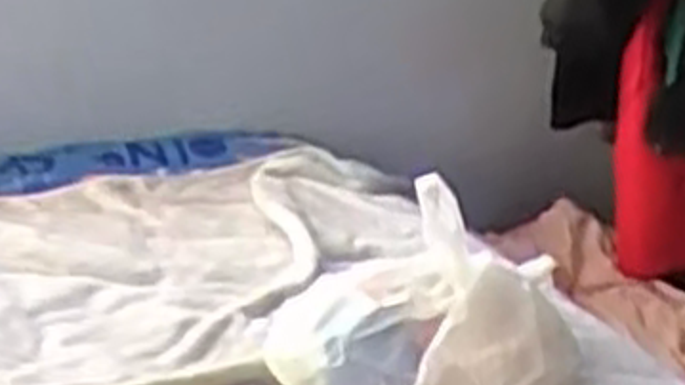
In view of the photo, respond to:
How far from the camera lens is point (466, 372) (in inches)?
40.40

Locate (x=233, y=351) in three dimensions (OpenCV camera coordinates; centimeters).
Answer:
(-8.8, 12.9, 113.4)

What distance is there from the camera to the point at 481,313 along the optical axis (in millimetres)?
1049

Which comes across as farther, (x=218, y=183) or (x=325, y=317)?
(x=218, y=183)

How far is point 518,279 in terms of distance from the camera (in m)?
1.079

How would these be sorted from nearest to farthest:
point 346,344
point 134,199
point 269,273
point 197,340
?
point 346,344, point 197,340, point 269,273, point 134,199

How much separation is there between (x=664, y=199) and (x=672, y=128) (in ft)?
0.385

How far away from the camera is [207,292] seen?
4.106ft

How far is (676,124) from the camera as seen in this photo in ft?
4.728

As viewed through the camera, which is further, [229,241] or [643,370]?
[229,241]

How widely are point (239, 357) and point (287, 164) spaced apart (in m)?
0.426

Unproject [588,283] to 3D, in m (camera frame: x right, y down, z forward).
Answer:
(0.279, 0.103, 1.615)

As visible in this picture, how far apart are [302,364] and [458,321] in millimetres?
124

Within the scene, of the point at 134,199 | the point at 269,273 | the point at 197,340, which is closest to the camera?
the point at 197,340

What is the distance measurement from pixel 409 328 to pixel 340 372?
0.062 metres

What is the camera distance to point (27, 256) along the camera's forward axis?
132.0cm

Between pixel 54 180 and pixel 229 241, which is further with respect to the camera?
pixel 54 180

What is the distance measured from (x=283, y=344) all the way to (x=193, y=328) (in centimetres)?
11.8

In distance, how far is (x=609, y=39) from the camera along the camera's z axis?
1.499m

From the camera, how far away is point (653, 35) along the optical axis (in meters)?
1.469

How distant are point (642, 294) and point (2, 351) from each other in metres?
0.774

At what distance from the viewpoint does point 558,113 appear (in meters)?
1.657

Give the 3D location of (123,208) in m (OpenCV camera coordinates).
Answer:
(-0.225, 0.017, 1.439)
